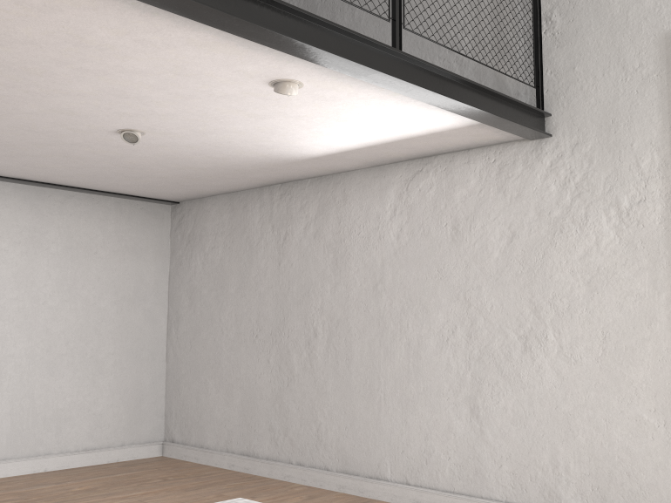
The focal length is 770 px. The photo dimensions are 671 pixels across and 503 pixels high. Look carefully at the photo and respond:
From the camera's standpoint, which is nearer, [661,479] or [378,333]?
[661,479]

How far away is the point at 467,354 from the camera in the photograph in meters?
5.24

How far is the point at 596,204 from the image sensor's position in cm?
469

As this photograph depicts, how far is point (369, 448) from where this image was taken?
5.76 m

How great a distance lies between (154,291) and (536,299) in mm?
4020

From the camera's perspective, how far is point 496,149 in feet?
17.1

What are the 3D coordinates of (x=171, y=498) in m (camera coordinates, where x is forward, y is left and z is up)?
(5.64, 1.19, -1.79)

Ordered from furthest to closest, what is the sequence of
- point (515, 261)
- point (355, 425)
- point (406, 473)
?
point (355, 425) → point (406, 473) → point (515, 261)

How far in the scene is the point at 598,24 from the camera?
477cm

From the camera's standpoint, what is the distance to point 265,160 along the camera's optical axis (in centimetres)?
573

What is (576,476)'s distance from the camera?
183 inches

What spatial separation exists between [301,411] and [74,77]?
3.43m

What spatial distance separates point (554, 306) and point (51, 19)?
3.31 meters

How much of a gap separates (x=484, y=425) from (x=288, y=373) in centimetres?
188

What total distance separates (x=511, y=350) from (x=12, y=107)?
3.37 metres

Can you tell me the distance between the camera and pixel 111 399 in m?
7.13

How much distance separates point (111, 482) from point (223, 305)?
1.78 meters

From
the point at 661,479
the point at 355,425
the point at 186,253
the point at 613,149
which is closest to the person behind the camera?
the point at 661,479

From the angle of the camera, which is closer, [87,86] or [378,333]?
[87,86]

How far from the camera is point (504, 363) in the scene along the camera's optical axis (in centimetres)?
504

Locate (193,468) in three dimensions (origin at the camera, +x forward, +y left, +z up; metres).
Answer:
(6.82, 1.24, -1.90)

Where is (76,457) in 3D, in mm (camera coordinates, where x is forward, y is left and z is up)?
(6827, 2282, -1809)
